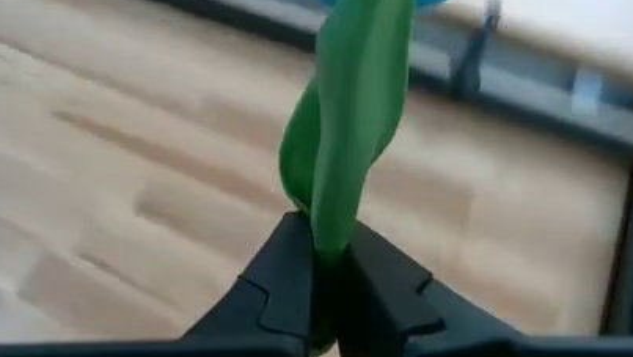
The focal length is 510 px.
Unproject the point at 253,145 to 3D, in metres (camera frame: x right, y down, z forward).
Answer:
(-0.052, -0.027, 0.412)

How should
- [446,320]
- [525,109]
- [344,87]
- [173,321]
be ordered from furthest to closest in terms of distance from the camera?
[525,109] > [173,321] > [344,87] > [446,320]

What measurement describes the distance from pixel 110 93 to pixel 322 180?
0.389m

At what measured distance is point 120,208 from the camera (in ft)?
1.275

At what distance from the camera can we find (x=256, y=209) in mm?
390

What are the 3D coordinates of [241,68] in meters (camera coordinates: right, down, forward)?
(-0.067, -0.097, 0.442)

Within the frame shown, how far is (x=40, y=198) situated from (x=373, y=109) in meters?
0.379

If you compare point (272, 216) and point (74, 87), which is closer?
point (272, 216)

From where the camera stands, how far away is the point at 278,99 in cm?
42.8

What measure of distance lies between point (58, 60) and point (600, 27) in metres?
0.491

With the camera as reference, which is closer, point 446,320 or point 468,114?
point 446,320

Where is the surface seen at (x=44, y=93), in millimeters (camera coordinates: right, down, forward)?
(-242, -75, 430)

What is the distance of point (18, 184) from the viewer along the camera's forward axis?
39.5cm

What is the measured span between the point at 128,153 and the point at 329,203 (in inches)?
13.81

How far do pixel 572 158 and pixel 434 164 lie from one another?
10.6 centimetres

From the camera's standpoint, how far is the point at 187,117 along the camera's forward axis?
16.60 inches

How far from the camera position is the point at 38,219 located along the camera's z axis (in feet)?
1.260

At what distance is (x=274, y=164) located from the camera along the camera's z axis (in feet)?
1.330

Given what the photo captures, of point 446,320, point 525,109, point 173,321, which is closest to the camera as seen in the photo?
point 446,320

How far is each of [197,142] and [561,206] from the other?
11.22 inches

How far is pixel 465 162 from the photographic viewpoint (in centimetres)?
40.8

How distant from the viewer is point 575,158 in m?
0.408

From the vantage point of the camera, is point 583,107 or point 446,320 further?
point 583,107
